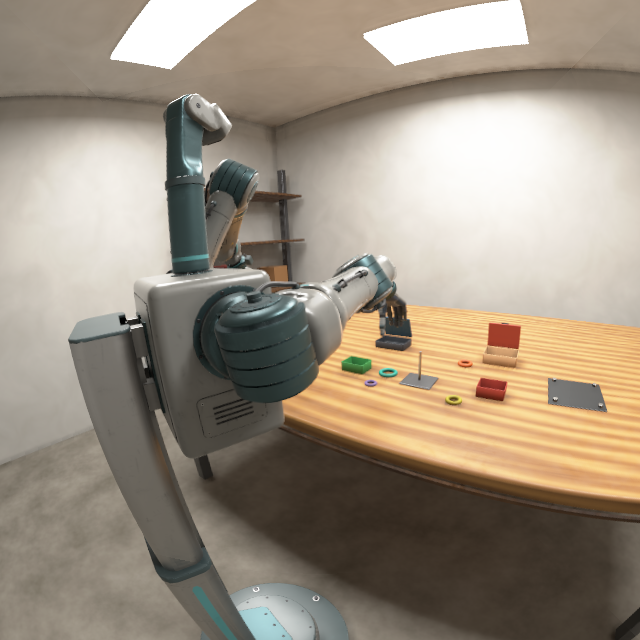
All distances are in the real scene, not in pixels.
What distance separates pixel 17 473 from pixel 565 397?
128.01 inches

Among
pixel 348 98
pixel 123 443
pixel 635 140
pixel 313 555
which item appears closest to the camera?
pixel 123 443

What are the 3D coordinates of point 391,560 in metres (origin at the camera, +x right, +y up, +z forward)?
(0.314, -1.056, 1.121)

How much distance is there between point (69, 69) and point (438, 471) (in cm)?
305.3

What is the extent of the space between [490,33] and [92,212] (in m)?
3.272

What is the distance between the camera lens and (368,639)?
749mm

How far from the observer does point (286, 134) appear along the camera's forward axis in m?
3.425

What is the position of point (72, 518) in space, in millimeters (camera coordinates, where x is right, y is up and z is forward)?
(-1424, -1142, 1219)

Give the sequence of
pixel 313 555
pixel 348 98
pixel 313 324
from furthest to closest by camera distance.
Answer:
1. pixel 348 98
2. pixel 313 555
3. pixel 313 324

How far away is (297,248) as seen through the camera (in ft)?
12.197

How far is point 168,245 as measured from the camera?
269.4 centimetres

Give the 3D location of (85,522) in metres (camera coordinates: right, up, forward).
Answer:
(-1.315, -1.135, 1.218)

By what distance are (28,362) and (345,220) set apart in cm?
321.2

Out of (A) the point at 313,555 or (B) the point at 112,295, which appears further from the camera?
(B) the point at 112,295

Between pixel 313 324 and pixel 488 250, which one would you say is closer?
pixel 313 324

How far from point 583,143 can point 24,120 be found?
14.389ft

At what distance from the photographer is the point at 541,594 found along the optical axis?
74.1cm

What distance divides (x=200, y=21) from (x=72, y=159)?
1.474 m

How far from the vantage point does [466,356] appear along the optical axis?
52.15 inches

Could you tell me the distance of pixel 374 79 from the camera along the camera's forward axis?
2340mm

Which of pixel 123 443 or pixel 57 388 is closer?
pixel 123 443

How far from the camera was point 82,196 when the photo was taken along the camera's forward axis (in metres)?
1.971

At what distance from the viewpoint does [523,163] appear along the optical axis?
2058mm
